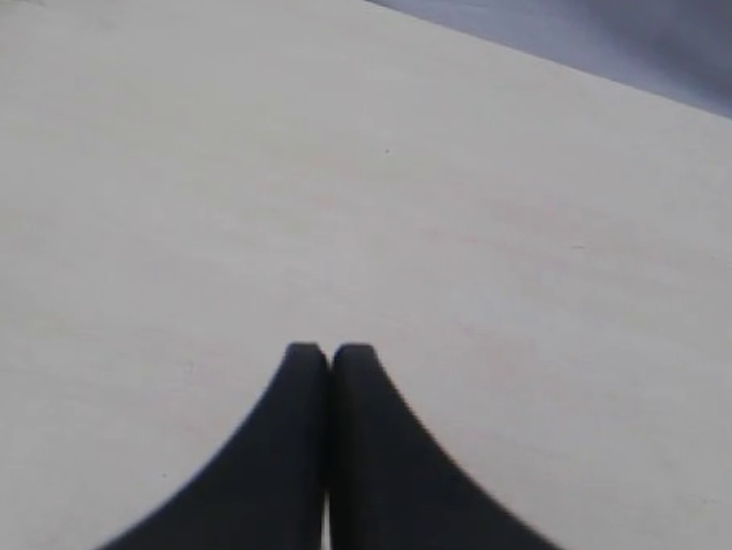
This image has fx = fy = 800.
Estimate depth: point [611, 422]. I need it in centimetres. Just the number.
41.4
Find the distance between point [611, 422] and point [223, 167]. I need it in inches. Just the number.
9.5
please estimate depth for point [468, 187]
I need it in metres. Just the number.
0.489
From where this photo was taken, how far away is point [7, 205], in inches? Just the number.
15.4
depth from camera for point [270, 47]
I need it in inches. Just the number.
20.5
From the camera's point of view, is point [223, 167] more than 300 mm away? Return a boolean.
true
